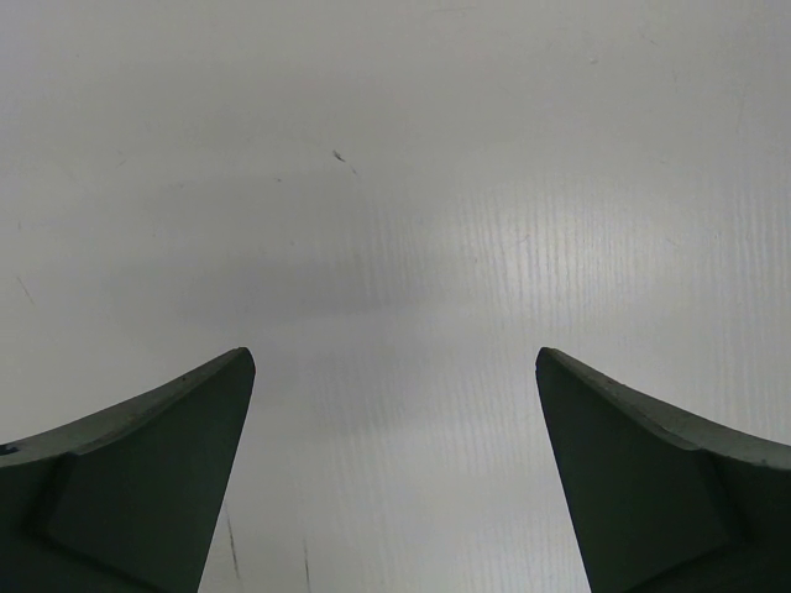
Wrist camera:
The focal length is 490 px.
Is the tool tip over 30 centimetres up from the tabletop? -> no
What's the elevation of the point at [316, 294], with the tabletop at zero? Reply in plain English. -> The point at [316, 294] is 0.0 centimetres above the tabletop.
